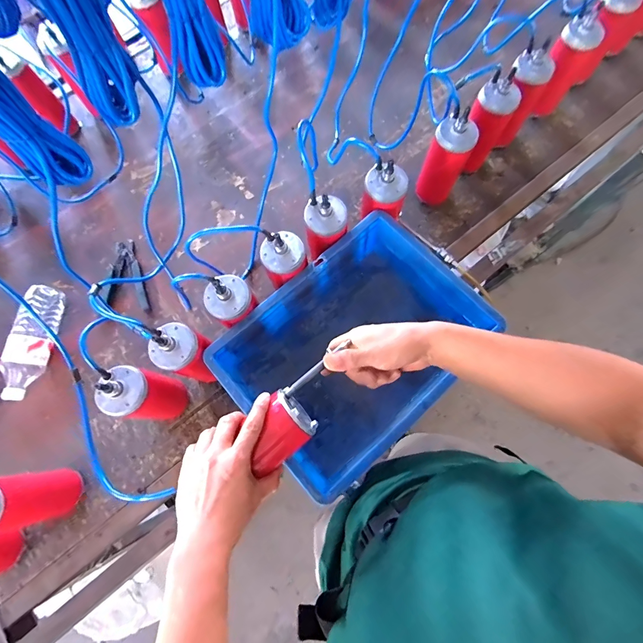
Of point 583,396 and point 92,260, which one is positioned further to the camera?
point 92,260

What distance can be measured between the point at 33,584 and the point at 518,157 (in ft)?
4.157

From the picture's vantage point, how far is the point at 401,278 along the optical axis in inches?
25.07

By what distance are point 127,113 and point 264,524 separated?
137.2 centimetres

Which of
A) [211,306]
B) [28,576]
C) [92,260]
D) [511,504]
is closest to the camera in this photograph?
[511,504]

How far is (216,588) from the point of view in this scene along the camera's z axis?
32.7 centimetres

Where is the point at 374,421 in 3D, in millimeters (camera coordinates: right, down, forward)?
(89, 168, 568)

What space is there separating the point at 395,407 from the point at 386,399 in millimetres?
20

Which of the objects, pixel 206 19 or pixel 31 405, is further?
pixel 31 405

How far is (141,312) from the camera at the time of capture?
0.712 meters

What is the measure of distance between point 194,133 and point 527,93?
78.0 cm

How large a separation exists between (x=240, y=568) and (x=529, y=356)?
1294 mm

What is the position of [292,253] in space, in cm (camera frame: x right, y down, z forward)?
(-4.8, -11.1, 55.2)

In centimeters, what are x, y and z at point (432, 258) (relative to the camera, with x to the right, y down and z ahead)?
(18.8, -10.7, 56.7)

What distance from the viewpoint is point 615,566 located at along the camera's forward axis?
192 millimetres

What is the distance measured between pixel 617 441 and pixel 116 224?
3.165 ft

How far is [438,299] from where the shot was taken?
619 millimetres

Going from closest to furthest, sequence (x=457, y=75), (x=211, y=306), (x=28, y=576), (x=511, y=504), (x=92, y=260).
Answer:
(x=511, y=504) < (x=211, y=306) < (x=28, y=576) < (x=92, y=260) < (x=457, y=75)

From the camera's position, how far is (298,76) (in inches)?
34.55

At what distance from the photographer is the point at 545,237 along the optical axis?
1580 millimetres

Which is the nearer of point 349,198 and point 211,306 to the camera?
point 211,306

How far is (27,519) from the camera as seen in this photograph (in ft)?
1.799

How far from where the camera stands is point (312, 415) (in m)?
0.571
